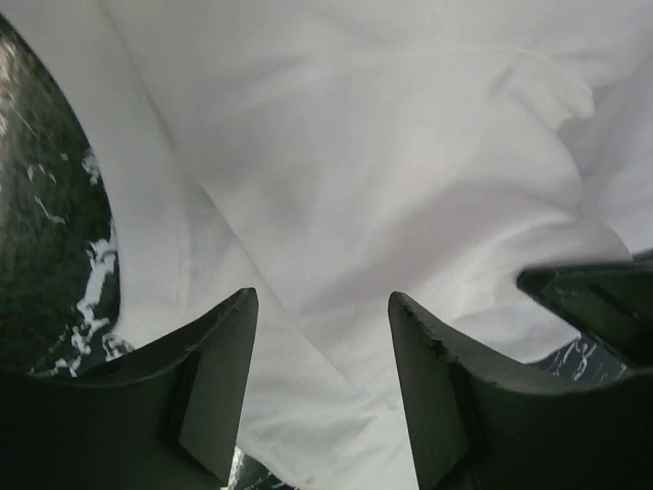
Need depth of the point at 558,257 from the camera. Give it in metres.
Looks like 0.262 metres.
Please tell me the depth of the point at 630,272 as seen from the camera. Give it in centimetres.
Close to 20.9 centimetres.
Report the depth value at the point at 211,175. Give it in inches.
Its depth is about 6.2 inches.
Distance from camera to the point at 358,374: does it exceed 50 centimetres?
no
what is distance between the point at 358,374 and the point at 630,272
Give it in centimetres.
~16.8 centimetres
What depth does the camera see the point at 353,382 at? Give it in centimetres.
Somewhere near 26.9 centimetres.
